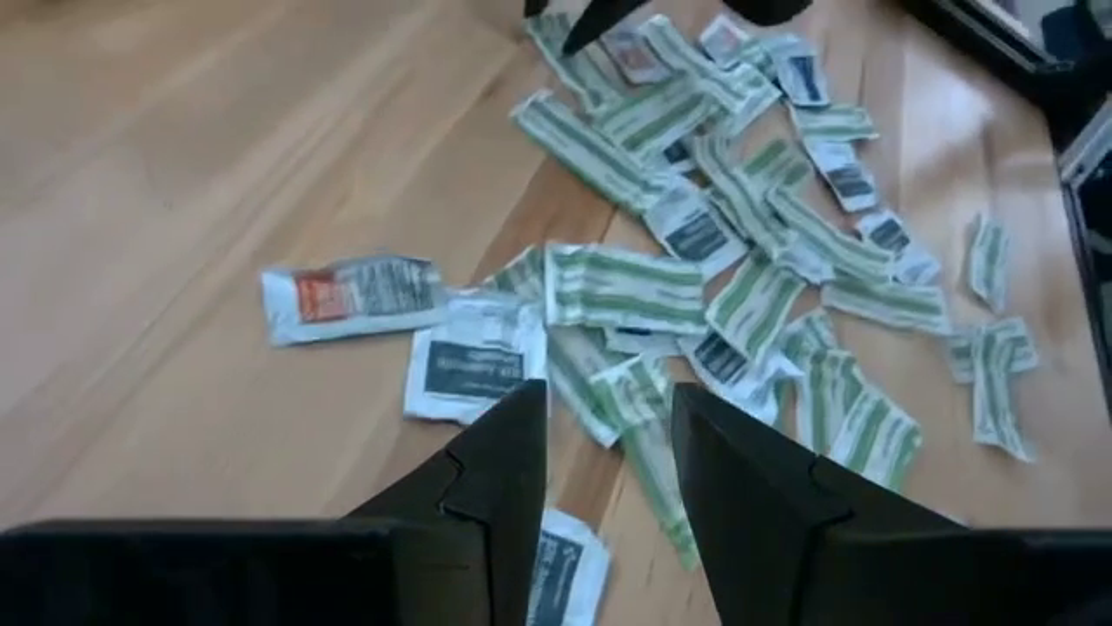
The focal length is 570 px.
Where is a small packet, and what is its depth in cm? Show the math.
Location: (881, 228)
Edge pixels: (868, 214), (927, 282)
Span in pixels = √((927 − 868)² + (282 − 214)²) = 90 px
Physical span ≈ 5.7 cm
Depth = focal length × physical span / span in pixels = 570 × 5.7 / 90 = 36.1 cm
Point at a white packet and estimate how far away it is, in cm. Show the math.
Location: (372, 294)
Edge pixels: (265, 308), (441, 287)
Span in pixels = √((441 − 265)² + (308 − 287)²) = 177 px
Physical span ≈ 6.3 cm
Depth = focal length × physical span / span in pixels = 570 × 6.3 / 177 = 20.3 cm
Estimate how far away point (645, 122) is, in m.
0.314
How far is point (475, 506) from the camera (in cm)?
6.1
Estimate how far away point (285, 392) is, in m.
0.187
